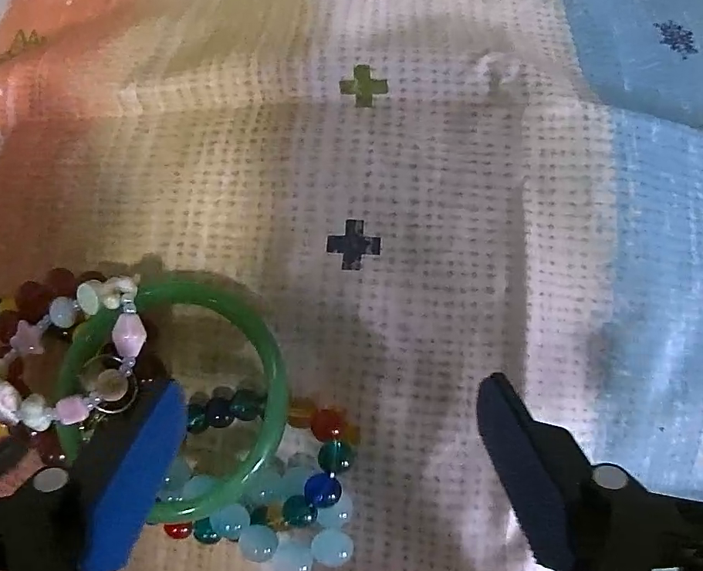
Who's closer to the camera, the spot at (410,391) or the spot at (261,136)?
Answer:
The spot at (410,391).
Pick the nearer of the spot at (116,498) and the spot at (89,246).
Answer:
The spot at (116,498).
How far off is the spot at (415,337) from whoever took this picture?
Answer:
13.7 cm.
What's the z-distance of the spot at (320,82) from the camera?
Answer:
15.7 cm.
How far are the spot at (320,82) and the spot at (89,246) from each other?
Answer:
10.3 cm.
